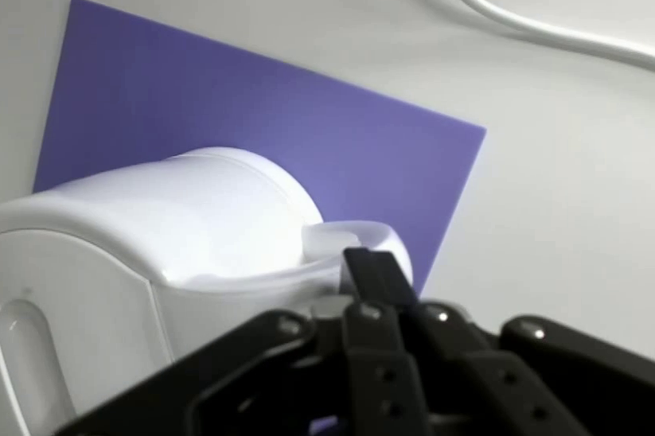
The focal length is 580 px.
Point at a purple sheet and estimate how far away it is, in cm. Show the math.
Position in the image: (165, 93)
Endpoints: (53, 93), (458, 197)
Size in the image = √((458 - 53)² + (197 - 93)²) = 418 px
Physical size ≈ 26.1 cm
Depth = focal length × physical size / size in the image = 580 × 26.1 / 418 = 36.2 cm
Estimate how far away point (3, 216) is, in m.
0.192
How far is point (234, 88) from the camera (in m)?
0.347
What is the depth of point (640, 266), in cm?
30.6
